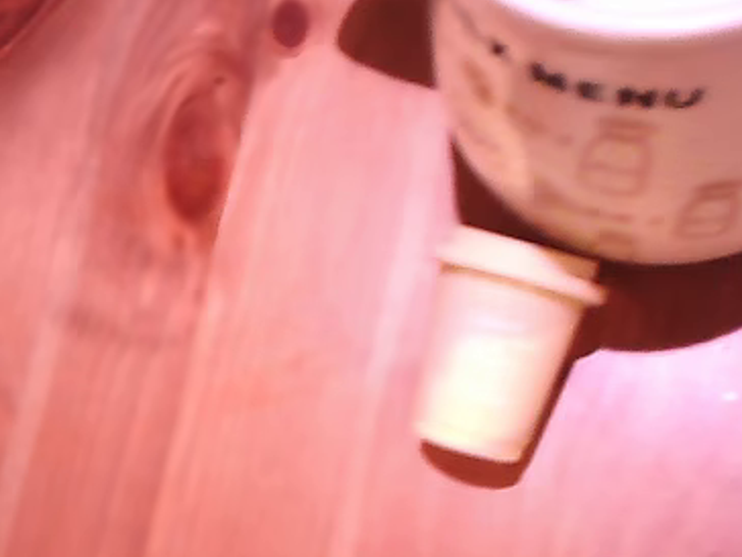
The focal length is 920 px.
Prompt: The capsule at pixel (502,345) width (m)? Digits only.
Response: 0.028

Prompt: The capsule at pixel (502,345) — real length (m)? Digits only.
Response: 0.043

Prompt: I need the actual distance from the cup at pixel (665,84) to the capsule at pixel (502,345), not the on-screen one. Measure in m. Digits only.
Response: 0.065

